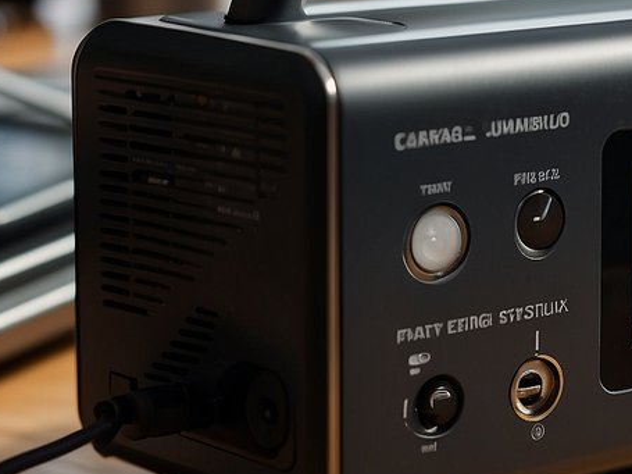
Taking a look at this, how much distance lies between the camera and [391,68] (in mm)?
555

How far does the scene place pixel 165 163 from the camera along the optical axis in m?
0.59

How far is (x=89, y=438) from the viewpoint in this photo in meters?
0.62

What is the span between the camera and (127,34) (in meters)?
0.60

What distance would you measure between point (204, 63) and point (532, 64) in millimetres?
105

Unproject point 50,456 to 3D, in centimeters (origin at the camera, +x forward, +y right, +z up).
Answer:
(61, -9, -7)

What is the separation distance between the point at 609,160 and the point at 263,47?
0.13 meters

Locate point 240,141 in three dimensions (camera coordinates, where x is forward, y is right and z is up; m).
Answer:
(0.57, -0.02, 0.03)

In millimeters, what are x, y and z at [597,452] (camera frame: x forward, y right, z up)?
(622, 97, -75)

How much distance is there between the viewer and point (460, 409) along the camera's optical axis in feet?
1.93

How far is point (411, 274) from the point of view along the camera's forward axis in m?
0.57

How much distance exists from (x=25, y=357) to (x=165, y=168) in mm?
257

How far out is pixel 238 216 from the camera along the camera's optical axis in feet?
1.88

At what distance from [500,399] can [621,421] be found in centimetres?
5

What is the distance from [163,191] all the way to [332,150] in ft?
0.25

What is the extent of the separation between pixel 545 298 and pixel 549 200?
3cm

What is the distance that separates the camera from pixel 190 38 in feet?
1.91

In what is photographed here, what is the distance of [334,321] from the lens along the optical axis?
1.82 feet
